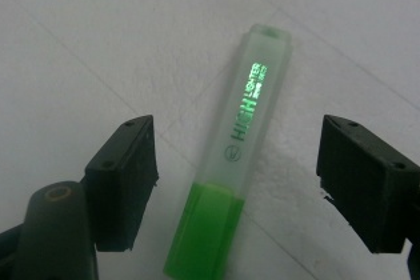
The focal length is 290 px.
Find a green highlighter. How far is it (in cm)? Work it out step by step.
Pixel: (232, 173)
Endpoints: (207, 148), (253, 162)
Span in the image = sqrt((253 - 207)**2 + (162 - 148)**2) = 48 px
Actual span ~ 2.1 cm
Depth = focal length * actual span / span in the image = 290 * 2.1 / 48 = 12.7 cm
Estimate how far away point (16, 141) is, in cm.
14.6
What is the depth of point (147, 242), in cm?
13.3
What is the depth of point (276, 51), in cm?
13.3
